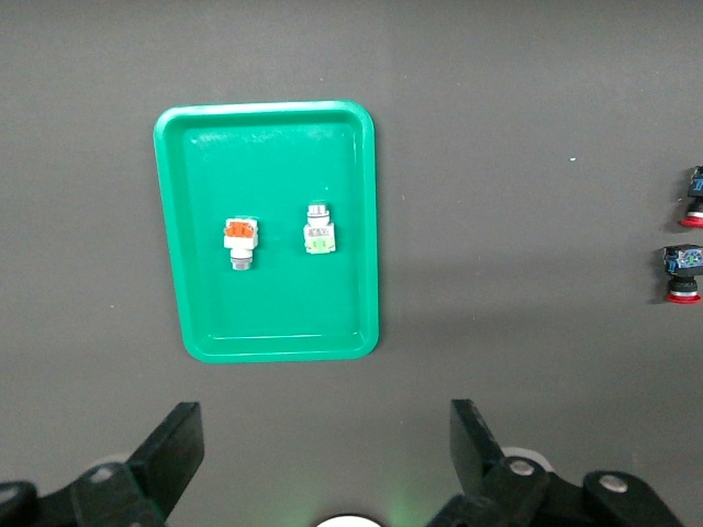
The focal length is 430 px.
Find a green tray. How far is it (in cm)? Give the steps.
Pixel: (257, 161)
Opposite edges: (263, 103), (271, 360)
Apparent span = √((271 − 263)² + (360 − 103)²) = 257 px
Physical span ≈ 33.1 cm
Depth = focal length × physical span ÷ apparent span = 430 × 33.1 ÷ 257 = 55.4 cm
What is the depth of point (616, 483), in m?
0.095
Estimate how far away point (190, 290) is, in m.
0.562
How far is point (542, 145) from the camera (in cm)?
53.8
